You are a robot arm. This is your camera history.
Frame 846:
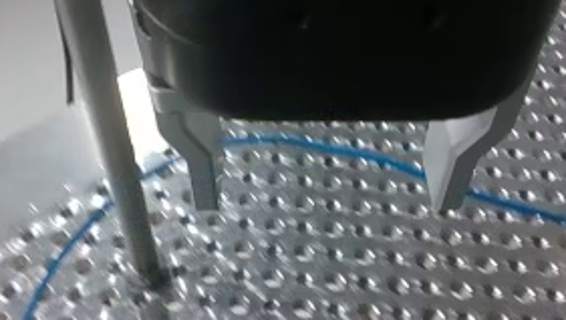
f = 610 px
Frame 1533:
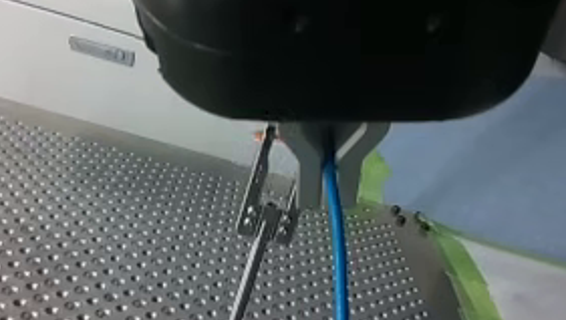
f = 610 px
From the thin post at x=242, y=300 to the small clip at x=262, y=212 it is 5.7cm.
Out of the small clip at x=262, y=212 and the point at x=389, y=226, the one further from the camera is the point at x=389, y=226.
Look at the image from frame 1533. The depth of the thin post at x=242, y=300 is 34.5cm.
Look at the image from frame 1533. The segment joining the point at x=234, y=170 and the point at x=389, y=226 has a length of 19.1cm.
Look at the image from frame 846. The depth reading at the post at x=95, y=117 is 19.7cm.
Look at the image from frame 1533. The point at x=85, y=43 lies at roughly 113.7cm from the camera.
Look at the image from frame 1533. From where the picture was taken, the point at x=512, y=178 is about 97.4cm away.
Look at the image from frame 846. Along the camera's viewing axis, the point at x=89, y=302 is 26.4cm out.
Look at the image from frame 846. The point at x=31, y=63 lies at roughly 36.4cm from the camera.
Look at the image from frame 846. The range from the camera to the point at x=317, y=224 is 29.6cm.
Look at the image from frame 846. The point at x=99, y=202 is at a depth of 29.8cm.
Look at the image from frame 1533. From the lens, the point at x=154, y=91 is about 116.5cm away.
